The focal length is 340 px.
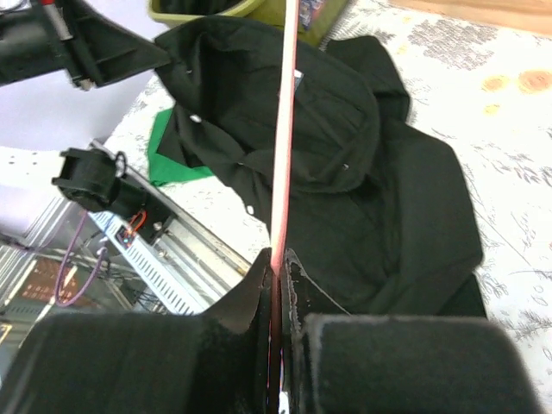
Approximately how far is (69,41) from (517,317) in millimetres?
494

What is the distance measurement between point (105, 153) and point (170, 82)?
0.212 m

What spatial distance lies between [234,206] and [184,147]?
13.4 centimetres

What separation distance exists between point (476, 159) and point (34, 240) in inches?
35.34

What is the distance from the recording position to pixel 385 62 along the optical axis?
1.475 feet

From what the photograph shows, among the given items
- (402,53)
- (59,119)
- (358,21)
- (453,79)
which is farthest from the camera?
(59,119)

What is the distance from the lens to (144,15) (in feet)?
2.538

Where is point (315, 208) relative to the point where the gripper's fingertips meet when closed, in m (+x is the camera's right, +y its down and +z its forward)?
(0.042, -0.022, 0.239)

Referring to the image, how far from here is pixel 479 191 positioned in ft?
1.217

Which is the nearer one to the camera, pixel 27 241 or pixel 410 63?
pixel 410 63

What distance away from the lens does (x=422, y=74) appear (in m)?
0.461

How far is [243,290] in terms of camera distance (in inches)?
3.77

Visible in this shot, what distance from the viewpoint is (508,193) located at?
1.172ft

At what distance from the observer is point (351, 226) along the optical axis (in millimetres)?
376

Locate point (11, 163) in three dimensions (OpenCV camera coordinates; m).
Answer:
(-0.393, -0.070, 0.489)

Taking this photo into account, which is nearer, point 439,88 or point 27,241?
point 439,88

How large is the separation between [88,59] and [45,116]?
0.520 meters

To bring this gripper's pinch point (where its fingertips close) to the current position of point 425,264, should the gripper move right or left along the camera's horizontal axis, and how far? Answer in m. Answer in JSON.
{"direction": "right", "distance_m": 0.136}

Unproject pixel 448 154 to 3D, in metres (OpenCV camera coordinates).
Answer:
(0.189, -0.063, 0.374)

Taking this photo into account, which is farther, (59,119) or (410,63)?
(59,119)

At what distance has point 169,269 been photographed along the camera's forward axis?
21.35 inches

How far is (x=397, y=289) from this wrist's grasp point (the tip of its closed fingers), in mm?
209

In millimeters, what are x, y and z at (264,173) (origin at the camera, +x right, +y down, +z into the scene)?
(-17, -43, 394)

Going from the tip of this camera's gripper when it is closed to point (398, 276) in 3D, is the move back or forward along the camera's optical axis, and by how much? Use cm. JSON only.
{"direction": "forward", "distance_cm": 17.1}

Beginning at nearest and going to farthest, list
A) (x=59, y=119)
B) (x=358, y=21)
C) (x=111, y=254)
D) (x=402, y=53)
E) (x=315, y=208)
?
(x=315, y=208), (x=402, y=53), (x=358, y=21), (x=111, y=254), (x=59, y=119)

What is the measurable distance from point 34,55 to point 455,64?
0.483 meters

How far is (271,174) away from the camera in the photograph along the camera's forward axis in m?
0.387
